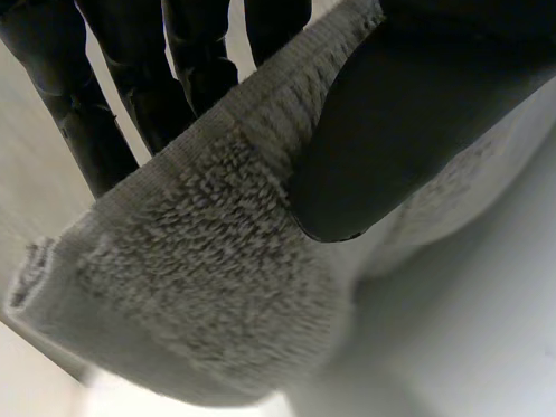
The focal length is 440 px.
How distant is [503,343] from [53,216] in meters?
0.590

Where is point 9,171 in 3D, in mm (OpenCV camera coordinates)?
(-372, -51, 593)

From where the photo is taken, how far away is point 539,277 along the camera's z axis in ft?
0.929

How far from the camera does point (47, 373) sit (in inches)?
23.81

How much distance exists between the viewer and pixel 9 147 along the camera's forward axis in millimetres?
588

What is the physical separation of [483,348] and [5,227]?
61.6cm

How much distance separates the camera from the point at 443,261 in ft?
1.139

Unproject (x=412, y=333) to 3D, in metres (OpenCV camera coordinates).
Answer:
(0.095, 0.089, 0.310)

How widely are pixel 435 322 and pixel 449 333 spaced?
15 millimetres

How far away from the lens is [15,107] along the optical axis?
58.4cm

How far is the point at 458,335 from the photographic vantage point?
285mm

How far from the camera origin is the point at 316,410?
0.309 metres

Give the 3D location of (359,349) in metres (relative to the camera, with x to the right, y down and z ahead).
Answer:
(0.061, 0.107, 0.329)

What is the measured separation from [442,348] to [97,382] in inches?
19.87

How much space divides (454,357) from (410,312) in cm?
5.6

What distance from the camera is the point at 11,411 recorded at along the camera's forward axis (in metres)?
0.486

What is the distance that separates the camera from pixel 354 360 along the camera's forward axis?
0.324m
